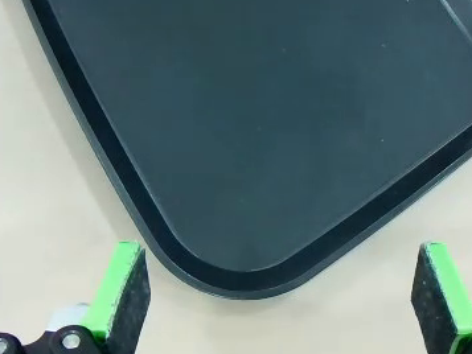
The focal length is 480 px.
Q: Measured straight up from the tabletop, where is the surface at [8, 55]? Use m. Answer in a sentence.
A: Measured up from the tabletop, the surface at [8, 55] is at 0.000 metres.
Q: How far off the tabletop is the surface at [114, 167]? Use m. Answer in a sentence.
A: Measured up from the tabletop, the surface at [114, 167] is at 0.016 metres.
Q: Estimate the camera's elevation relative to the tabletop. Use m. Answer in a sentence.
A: The camera is 0.255 metres above the tabletop.
